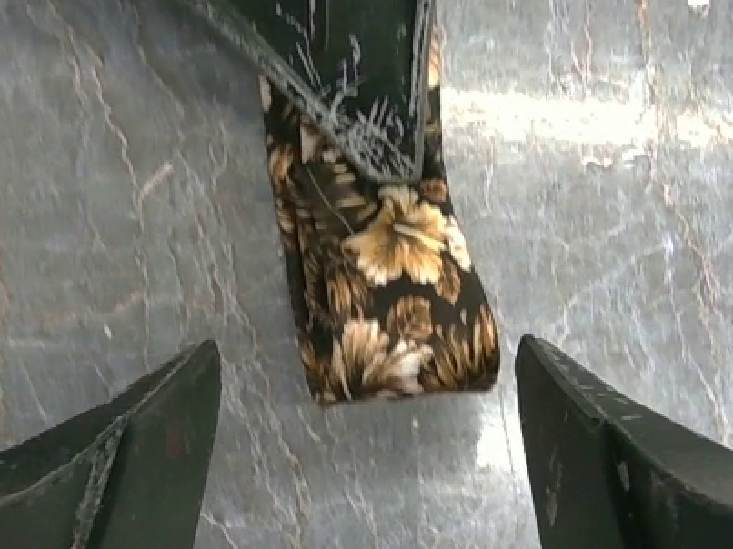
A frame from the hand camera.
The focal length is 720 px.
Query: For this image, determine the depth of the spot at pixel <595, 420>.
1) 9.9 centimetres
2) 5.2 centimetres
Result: 1)
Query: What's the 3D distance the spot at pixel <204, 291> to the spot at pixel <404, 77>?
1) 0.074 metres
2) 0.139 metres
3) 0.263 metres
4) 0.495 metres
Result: 1)
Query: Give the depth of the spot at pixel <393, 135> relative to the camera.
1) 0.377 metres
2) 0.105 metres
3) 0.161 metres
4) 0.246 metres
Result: 3)
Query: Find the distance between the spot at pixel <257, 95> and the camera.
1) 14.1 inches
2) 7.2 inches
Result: 2)
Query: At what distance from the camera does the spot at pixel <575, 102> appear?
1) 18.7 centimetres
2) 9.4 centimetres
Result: 1)
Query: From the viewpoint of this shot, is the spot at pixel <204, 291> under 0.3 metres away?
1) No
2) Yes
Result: 2)
